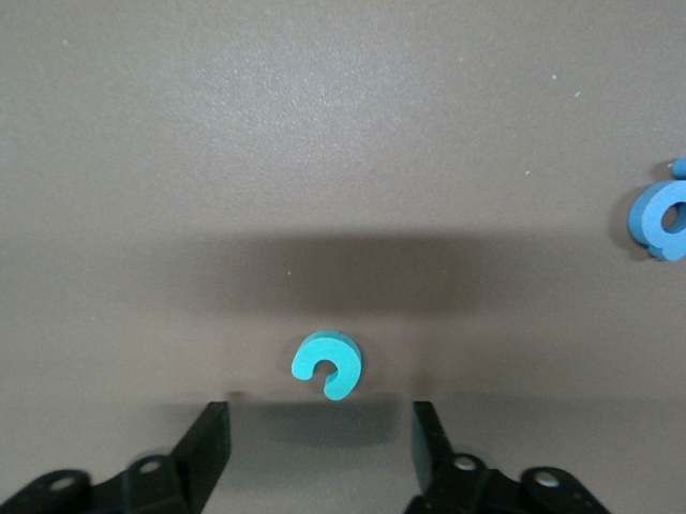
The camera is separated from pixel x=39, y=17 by 137mm.
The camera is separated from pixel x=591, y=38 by 138mm.
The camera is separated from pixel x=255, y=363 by 159mm.
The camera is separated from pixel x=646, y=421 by 163mm.
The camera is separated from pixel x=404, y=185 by 147mm.
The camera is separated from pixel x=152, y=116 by 143mm.
